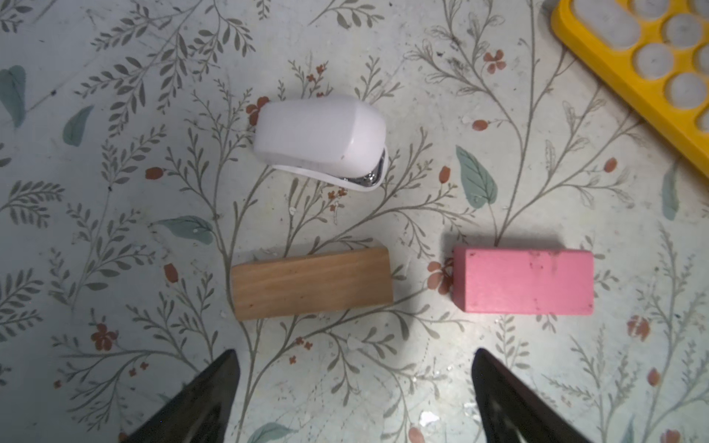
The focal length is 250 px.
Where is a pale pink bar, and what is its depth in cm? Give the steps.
Position in the image: (506, 280)
Endpoints: (522, 313), (524, 250)
Apparent size = sqrt((524 - 522)**2 + (313 - 250)**2) = 63 px
True size ~ 2.8 cm
Depth = focal length * true size / apparent size = 250 * 2.8 / 63 = 11.1 cm
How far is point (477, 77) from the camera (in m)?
0.13
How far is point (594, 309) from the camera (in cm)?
13.1
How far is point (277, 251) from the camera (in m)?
0.13
